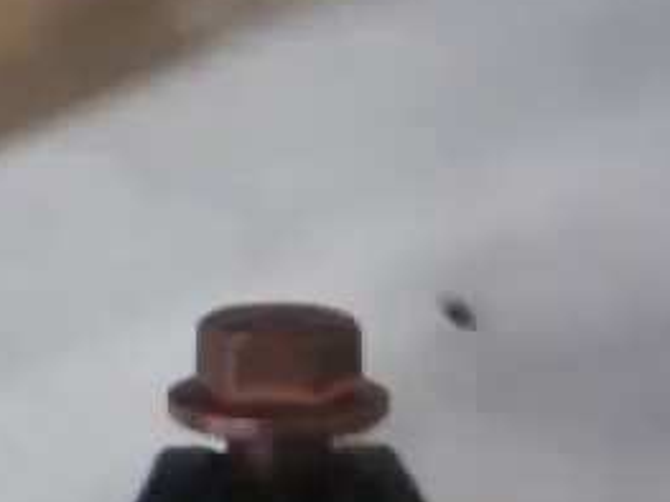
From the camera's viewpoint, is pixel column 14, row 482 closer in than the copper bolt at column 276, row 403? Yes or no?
No.
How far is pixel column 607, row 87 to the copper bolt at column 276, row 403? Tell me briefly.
Best guess: 3.0 inches.
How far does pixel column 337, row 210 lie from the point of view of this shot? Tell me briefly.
6.7 inches.
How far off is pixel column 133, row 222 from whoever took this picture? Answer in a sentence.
Its depth is about 7.0 inches.
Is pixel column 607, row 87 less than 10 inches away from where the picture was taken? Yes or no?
Yes.
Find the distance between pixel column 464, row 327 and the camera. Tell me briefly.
About 6.6 inches from the camera.
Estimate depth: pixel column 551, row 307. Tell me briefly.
Estimated at 6.5 inches.
